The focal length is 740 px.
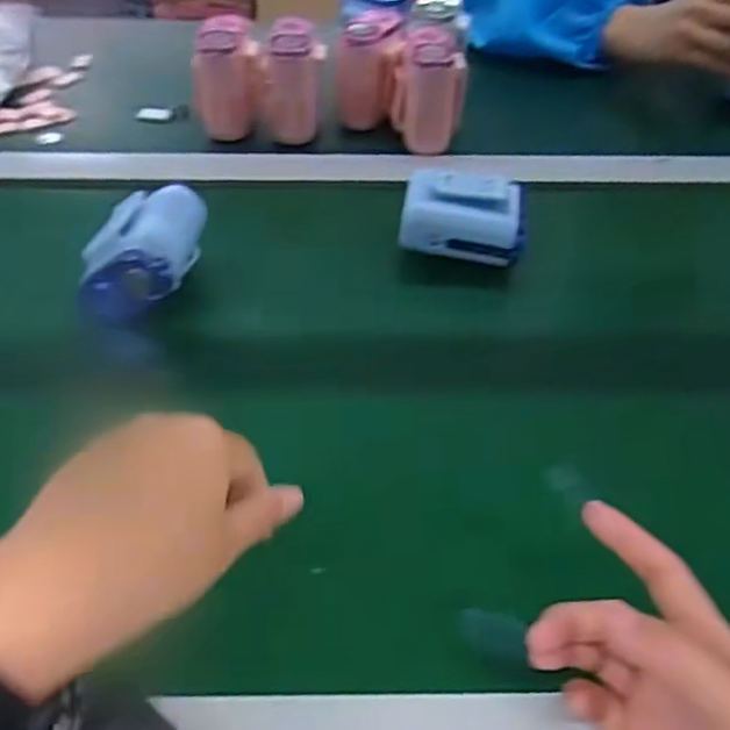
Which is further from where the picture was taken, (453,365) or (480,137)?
(480,137)

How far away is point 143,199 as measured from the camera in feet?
1.61

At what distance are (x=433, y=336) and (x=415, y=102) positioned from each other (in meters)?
0.20

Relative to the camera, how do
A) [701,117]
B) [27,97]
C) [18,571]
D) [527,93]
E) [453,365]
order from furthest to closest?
1. [527,93]
2. [701,117]
3. [27,97]
4. [453,365]
5. [18,571]

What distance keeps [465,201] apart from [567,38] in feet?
1.20

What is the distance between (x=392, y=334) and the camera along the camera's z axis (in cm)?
58.3

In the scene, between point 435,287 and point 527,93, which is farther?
point 527,93

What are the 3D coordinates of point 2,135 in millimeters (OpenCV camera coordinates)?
(-323, -205, 662)

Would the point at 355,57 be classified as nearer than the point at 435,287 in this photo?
No

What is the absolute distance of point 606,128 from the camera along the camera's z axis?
2.854 ft

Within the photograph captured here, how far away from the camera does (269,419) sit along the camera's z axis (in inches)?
23.05

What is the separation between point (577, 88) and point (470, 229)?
1.568 feet

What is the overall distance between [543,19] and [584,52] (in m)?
0.06

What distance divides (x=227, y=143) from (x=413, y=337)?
0.26m

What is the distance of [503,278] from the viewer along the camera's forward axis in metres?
0.54

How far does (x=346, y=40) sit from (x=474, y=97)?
37.1 centimetres

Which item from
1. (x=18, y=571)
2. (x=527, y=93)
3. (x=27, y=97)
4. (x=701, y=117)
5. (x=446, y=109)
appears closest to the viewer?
(x=18, y=571)

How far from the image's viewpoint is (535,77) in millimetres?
903

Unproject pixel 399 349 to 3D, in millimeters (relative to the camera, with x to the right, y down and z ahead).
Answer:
(27, -12, 579)

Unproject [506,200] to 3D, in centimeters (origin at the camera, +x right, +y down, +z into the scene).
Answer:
(9.8, -11.4, 51.6)

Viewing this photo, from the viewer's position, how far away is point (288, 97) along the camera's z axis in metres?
0.62

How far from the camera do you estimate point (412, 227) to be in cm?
50.8

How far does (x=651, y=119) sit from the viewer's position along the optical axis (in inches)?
33.09
